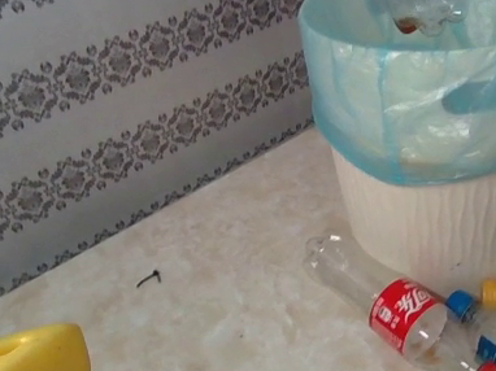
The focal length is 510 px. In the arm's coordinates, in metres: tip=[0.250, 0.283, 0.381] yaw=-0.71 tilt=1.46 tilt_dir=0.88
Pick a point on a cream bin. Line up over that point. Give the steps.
Cream bin: at (452, 203)
Spot straight below the gripper: below the picture
Error right in the picture ≈ 0.086 m
Error up in the picture ≈ 0.290 m
Picture right, in the arm's axes = (cos(yaw), sin(yaw)) = (cos(-0.71), sin(-0.71)) = (0.758, -0.652)
Picture up, in the arm's axes = (-sin(yaw), cos(yaw)) = (0.652, 0.758)
Move = error right * picture right + error up * picture up = 0.086 * (0.758, -0.652) + 0.290 * (0.652, 0.758) = (0.254, 0.164) m
Target = tip + move = (0.250, 0.283) + (0.254, 0.164) = (0.504, 0.447) m
Distance to move = sqrt(0.254^2 + 0.164^2) = 0.302 m
Lined up before moving (within 0.02 m)? 0.302 >= 0.02, so no
